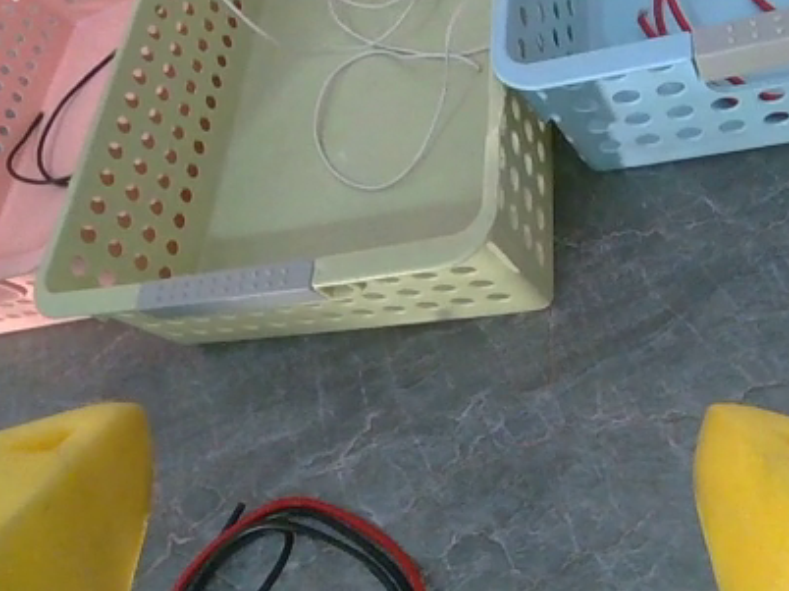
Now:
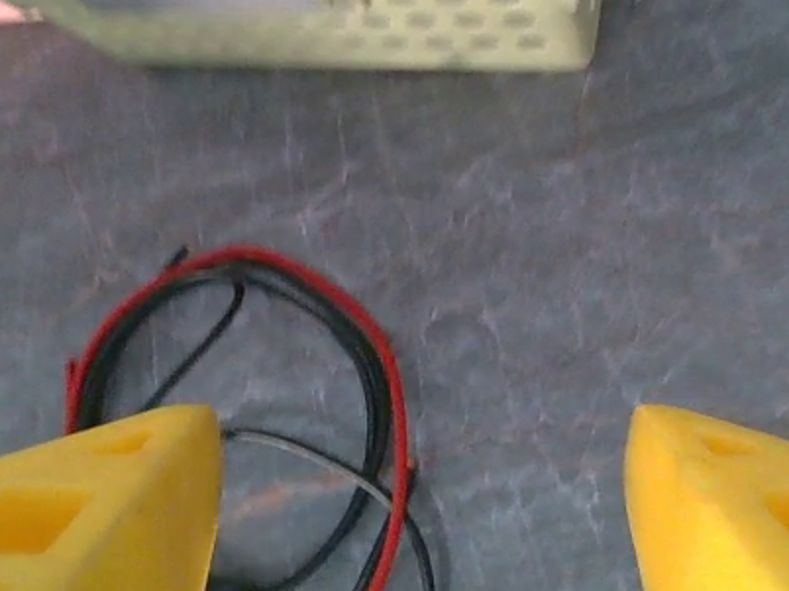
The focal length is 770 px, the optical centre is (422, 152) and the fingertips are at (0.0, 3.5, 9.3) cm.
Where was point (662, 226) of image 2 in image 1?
[628, 435]
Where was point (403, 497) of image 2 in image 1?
out of view
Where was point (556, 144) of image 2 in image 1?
[534, 374]
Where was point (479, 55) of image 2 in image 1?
[462, 309]
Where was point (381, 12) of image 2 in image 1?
[376, 290]
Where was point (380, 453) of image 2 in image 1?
out of view
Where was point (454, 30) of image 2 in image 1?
[436, 295]
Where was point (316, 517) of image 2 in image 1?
out of view
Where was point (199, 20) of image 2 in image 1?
[238, 311]
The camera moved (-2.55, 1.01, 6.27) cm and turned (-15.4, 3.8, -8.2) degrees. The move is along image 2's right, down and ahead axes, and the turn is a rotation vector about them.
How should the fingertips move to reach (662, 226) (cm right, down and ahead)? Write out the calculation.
Match in image 1: (628, 435)
Lens distortion: small
With the camera's turn undone = (628, 435) rotated by (15.4, -3.8, 8.2) degrees = (538, 235)
Disparity in x = 538 − 662 = -124 px
Pixels from centre = 538 − 422 = 116 px
Depth = (focal length × move right − pixels from centre × move ahead) ÷ disparity = (770 × (-2.55) − 116 × 6.27) ÷ (-124) = (-1963.5 − 727.32) ÷ (-124) = -2690.82 ÷ (-124) = 21.7 cm
Right of the camera = (x − centre x) × depth ÷ focal length = (662 − 422) × 21.7 ÷ 770 = 6.8 cm
Down from the camera = (y − centre y) × depth ÷ focal length = (226 − 152) × 21.7 ÷ 770 = 2.1 cm
From the fingertips = (right, down, depth) − fingertips = (6.8, 2.1, 21.7) − (0.0, 3.5, 9.3) = (6.8, -1.4, 12.4) cm
Between the fingers? no
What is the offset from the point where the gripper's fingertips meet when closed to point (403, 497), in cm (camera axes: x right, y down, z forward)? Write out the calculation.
Match in image 1: out of view, so can't triangulate
Estimated depth ≈ 21.0 cm
Right of the camera = (x − centre x) × depth ÷ focal length = (403 − 422) × 21.0 ÷ 770 = -0.5 cm
Down from the camera = (y − centre y) × depth ÷ focal length = (497 − 152) × 21.0 ÷ 770 = 9.4 cm
From the fingertips = (right, down, depth) − fingertips = (-0.5, 9.4, 21.0) − (0.0, 3.5, 9.3) = (-0.5, 5.9, 11.7) cm
Between the fingers? no
